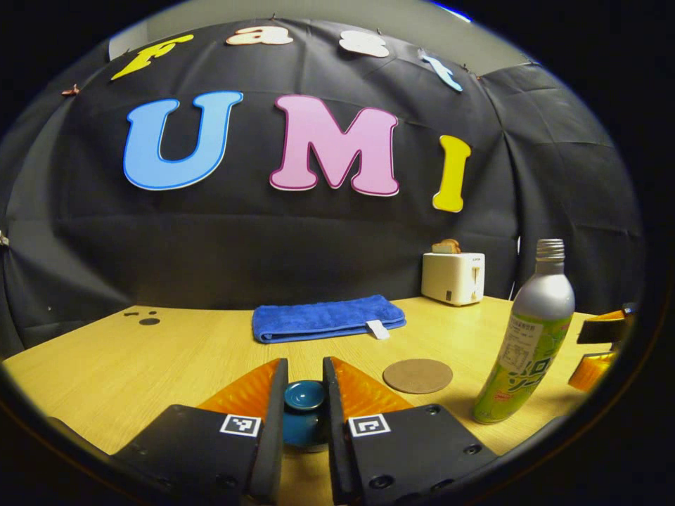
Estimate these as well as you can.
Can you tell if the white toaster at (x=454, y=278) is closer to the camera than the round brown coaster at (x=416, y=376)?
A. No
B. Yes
A
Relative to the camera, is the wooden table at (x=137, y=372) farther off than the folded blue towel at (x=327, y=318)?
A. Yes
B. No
B
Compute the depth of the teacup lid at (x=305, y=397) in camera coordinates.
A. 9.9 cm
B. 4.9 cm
A
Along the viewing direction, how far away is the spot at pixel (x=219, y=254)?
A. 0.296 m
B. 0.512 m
B
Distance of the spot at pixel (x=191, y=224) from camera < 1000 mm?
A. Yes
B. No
A
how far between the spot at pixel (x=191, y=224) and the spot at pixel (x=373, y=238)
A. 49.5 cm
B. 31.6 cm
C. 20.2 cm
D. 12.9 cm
A
